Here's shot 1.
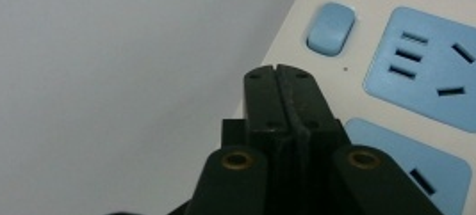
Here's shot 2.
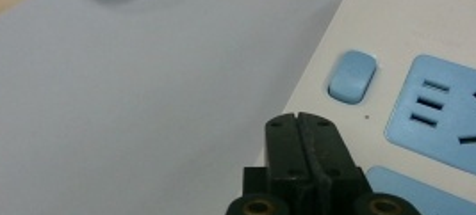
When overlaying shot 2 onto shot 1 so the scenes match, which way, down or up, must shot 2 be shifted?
up
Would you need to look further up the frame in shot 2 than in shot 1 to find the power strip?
no
